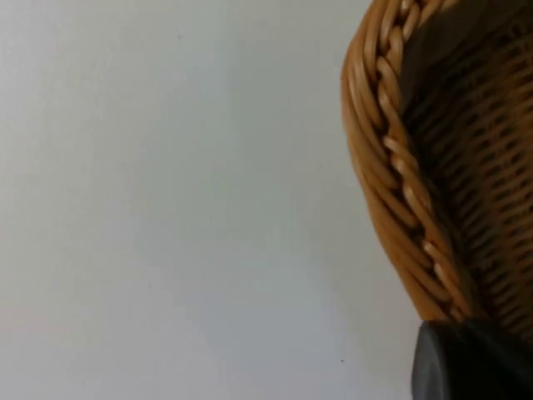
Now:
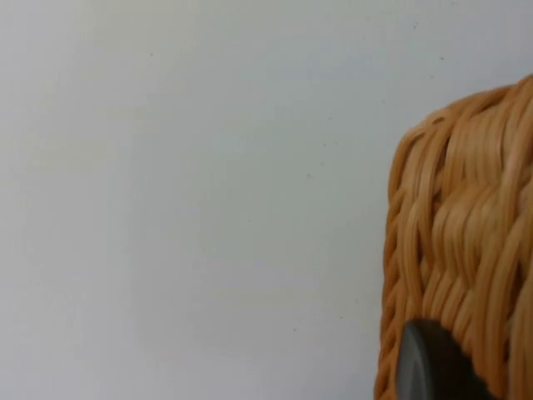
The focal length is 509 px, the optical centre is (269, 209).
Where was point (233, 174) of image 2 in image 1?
[293, 122]
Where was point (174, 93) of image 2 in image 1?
[214, 58]
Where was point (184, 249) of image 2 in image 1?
[265, 207]
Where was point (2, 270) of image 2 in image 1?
[111, 259]
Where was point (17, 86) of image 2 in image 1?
[76, 94]
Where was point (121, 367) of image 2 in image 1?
[236, 328]
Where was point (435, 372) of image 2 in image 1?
on the gripper
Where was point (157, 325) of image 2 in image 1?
[259, 284]
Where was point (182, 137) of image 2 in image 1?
[233, 98]
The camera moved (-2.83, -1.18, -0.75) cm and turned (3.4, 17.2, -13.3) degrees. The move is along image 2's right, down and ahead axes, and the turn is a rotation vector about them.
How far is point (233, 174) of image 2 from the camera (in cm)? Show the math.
Match in image 1: (293, 122)
Lens distortion: small
With the camera's turn undone = (293, 122) rotated by (-3.4, -17.2, 13.3) degrees = (156, 141)
Parallax in x = 156 - 233 = -77 px
Pixels from centre = 156 - 269 = -113 px
Depth = (focal length * move right - pixels from centre * move ahead) / parallax = (509 * (-2.83) - (-113) * (-0.75)) / (-77) = (-1440.47 - 84.75) / (-77) = -1525.22 / (-77) = 19.8 cm
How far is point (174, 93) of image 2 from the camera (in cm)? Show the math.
Match in image 1: (214, 58)
Lens distortion: small
With the camera's turn undone = (214, 58) rotated by (-3.4, -17.2, 13.3) degrees = (89, 54)
Parallax in x = 89 - 174 = -85 px
Pixels from centre = 89 - 269 = -180 px
Depth = (focal length * move right - pixels from centre * move ahead) / parallax = (509 * (-2.83) - (-180) * (-0.75)) / (-85) = (-1440.47 - 135) / (-85) = -1575.47 / (-85) = 18.5 cm
